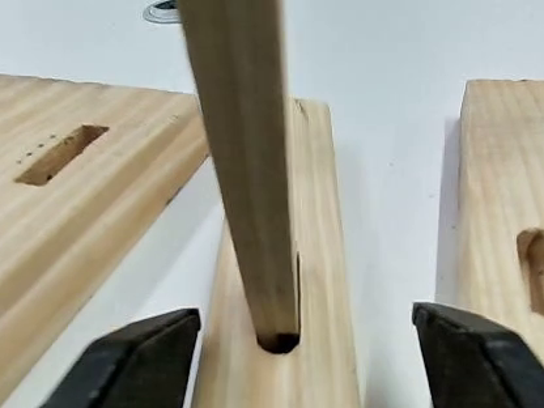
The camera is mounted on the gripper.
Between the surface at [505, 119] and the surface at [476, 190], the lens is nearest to the surface at [476, 190].
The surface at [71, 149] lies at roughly 0.16 m from the camera.
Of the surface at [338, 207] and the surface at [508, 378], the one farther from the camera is the surface at [338, 207].
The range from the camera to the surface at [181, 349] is 0.09 m.
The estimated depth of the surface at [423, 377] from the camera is 0.10 m.
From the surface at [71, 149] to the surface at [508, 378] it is 0.16 m.
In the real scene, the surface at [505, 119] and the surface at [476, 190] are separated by 0.05 m, point to point.
